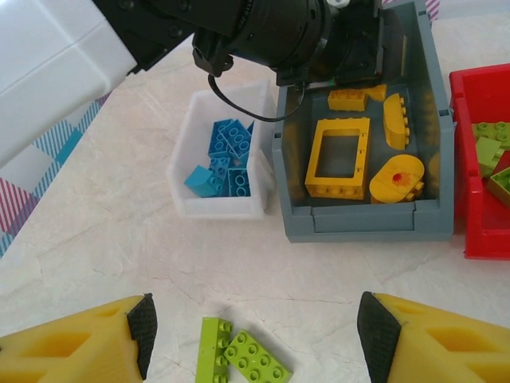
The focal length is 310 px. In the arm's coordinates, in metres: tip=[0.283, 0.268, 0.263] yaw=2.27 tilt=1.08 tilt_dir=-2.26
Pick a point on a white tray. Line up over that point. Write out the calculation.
White tray: at (216, 208)
Going straight down, the gripper lands at: (346, 370)
Gap right in the image ≈ -0.123 m
Gap up in the image ≈ 0.177 m
Image right, in the arm's axes = (cos(yaw), sin(yaw)) = (cos(2.27), sin(2.27)) = (-0.644, 0.765)
Image up, in the arm's axes = (-sin(yaw), cos(yaw)) = (-0.765, -0.644)
Move = gap right × image right + gap up × image up = -0.123 × (-0.644, 0.765) + 0.177 × (-0.765, -0.644) = (-0.056, -0.208) m
Target = tip + move = (0.283, 0.268) + (-0.056, -0.208) = (0.227, 0.060) m
Length of the move = √((-0.056)² + (-0.208)²) = 0.215 m
Already lined up (within 0.02 m)? 0.215 ≥ 0.02, so no
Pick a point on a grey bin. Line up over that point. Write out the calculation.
Grey bin: at (366, 224)
Going straight down, the gripper lands at: (346, 370)
Gap right in the image ≈ 0.044 m
Gap up in the image ≈ 0.117 m
Image right, in the arm's axes = (cos(yaw), sin(yaw)) = (cos(2.27), sin(2.27)) = (-0.644, 0.765)
Image up, in the arm's axes = (-sin(yaw), cos(yaw)) = (-0.765, -0.644)
Move = gap right × image right + gap up × image up = 0.044 × (-0.644, 0.765) + 0.117 × (-0.765, -0.644) = (-0.118, -0.042) m
Target = tip + move = (0.283, 0.268) + (-0.118, -0.042) = (0.165, 0.226) m
Length of the move = √((-0.118)² + (-0.042)²) = 0.125 m
Already lined up (within 0.02 m)? 0.125 ≥ 0.02, so no
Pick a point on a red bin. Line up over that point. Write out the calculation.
Red bin: at (477, 231)
Going straight down, the gripper lands at: (346, 370)
Gap right in the image ≈ 0.130 m
Gap up in the image ≈ 0.094 m
Image right, in the arm's axes = (cos(yaw), sin(yaw)) = (cos(2.27), sin(2.27)) = (-0.644, 0.765)
Image up, in the arm's axes = (-sin(yaw), cos(yaw)) = (-0.765, -0.644)
Move = gap right × image right + gap up × image up = 0.130 × (-0.644, 0.765) + 0.094 × (-0.765, -0.644) = (-0.156, 0.039) m
Target = tip + move = (0.283, 0.268) + (-0.156, 0.039) = (0.127, 0.307) m
Length of the move = √((-0.156)² + 0.039²) = 0.161 m
Already lined up (within 0.02 m)? 0.161 ≥ 0.02, so no
